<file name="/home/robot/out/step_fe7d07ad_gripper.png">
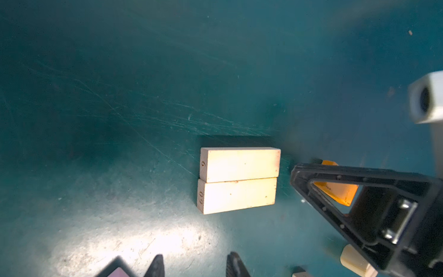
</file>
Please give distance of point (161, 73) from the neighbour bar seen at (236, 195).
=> 11.1 cm
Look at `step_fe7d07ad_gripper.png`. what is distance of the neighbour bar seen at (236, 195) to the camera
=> 17.4 cm
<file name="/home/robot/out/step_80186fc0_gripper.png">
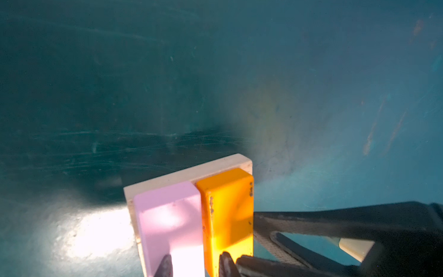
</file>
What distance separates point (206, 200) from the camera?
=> 9.8 cm
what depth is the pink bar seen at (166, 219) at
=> 8.9 cm
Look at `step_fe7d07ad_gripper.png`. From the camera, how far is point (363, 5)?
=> 25.0 cm
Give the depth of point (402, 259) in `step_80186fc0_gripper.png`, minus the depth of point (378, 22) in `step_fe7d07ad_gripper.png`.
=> -16.6 cm
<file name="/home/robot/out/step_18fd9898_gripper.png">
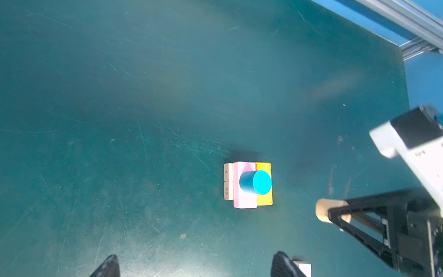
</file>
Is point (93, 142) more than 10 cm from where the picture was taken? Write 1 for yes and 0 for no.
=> 1
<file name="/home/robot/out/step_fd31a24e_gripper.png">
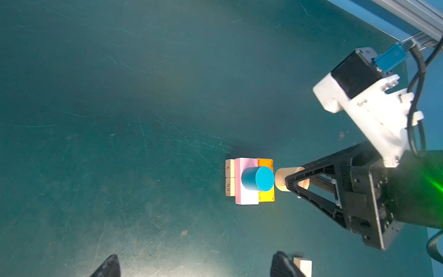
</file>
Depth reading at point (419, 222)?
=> 16.9 cm
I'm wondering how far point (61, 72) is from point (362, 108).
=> 31.3 cm
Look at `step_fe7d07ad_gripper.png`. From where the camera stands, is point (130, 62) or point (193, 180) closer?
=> Point (130, 62)
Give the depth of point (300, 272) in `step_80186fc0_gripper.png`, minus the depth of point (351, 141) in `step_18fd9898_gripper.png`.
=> -37.7 cm
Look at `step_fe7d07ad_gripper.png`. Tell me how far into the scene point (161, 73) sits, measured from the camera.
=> 14.6 cm
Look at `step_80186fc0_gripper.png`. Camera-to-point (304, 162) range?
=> 17.9 cm
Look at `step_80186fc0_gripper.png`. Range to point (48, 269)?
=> 9.1 cm
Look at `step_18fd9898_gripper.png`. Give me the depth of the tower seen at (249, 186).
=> 26.7 cm
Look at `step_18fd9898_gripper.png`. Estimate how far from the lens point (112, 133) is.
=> 23.8 cm
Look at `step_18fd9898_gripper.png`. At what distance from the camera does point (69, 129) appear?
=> 21.5 cm
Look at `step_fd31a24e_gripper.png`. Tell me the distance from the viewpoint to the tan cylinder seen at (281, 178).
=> 27.4 cm
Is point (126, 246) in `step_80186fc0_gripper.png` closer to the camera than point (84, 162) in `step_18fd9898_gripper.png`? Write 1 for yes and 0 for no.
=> 1
